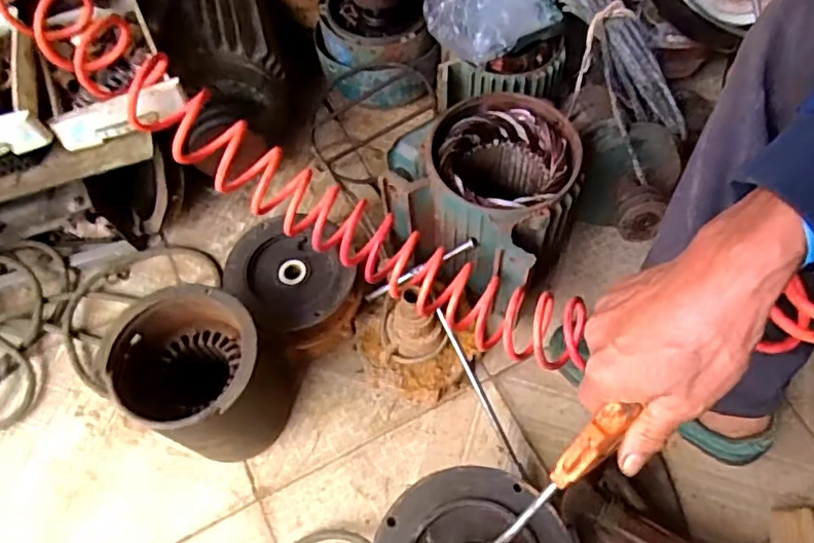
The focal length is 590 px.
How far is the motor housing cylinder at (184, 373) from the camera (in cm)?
63.6
